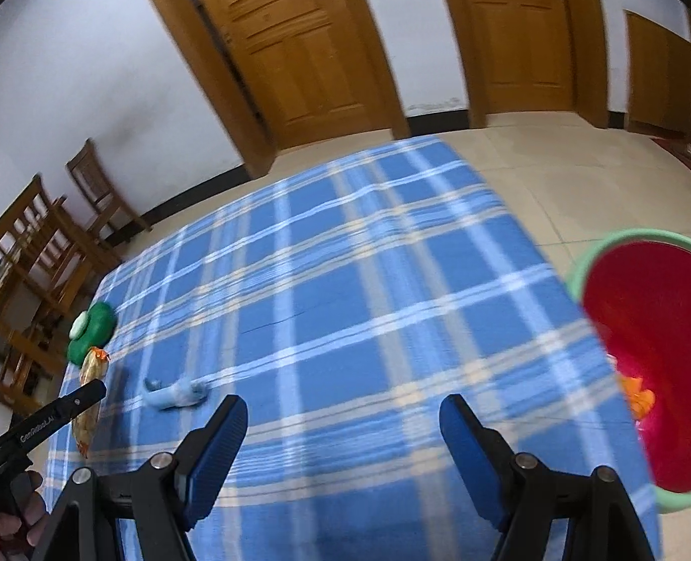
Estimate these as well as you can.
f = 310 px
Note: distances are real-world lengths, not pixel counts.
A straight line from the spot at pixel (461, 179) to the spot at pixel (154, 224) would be 2426 millimeters long.
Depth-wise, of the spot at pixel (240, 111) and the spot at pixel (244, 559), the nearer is the spot at pixel (244, 559).
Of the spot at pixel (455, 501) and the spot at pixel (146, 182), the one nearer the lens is the spot at pixel (455, 501).
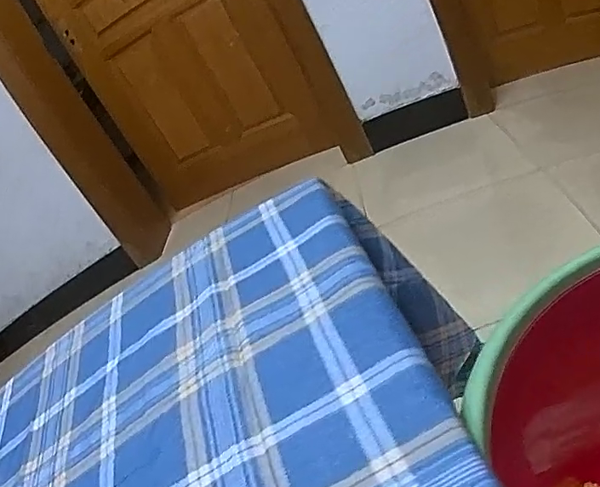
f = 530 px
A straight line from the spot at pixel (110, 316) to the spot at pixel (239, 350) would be 189 millimeters long.
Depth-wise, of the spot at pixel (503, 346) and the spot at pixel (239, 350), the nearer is the spot at pixel (503, 346).
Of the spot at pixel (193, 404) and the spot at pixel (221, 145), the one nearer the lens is the spot at pixel (193, 404).
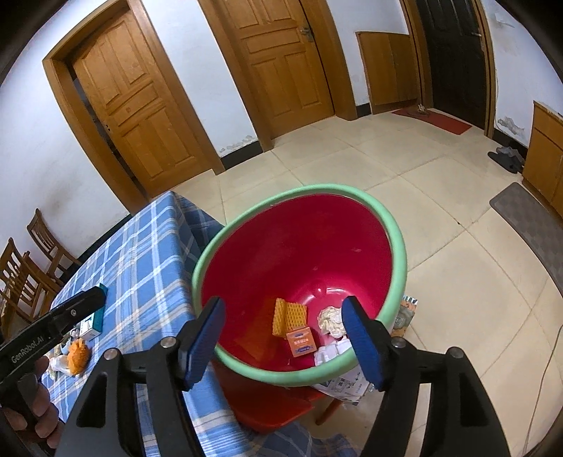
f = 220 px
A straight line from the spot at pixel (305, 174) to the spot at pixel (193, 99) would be 1016 millimeters long.
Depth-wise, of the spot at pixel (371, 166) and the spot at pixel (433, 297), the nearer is the spot at pixel (433, 297).
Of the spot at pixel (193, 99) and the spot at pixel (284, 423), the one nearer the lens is the spot at pixel (284, 423).
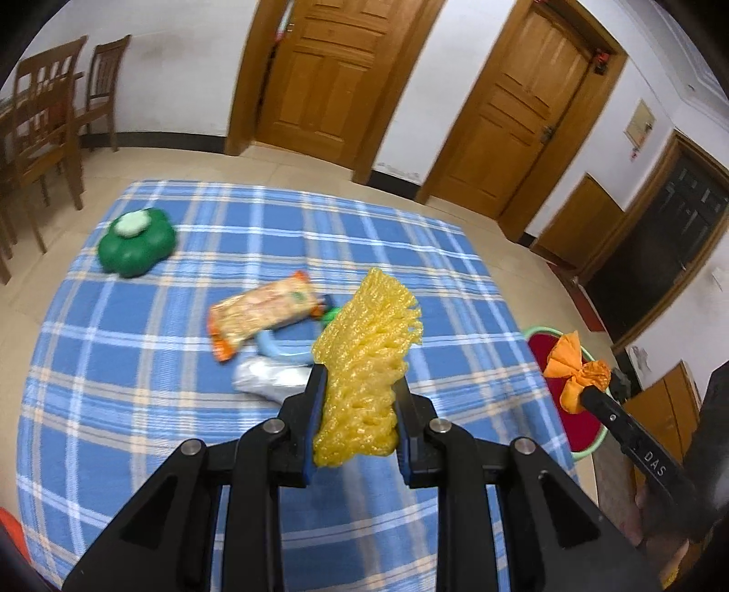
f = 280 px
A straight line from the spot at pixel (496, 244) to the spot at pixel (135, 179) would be 2431 millimeters long.
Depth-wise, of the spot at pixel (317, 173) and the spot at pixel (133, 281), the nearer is the spot at pixel (133, 281).
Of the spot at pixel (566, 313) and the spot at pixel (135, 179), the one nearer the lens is the spot at pixel (135, 179).
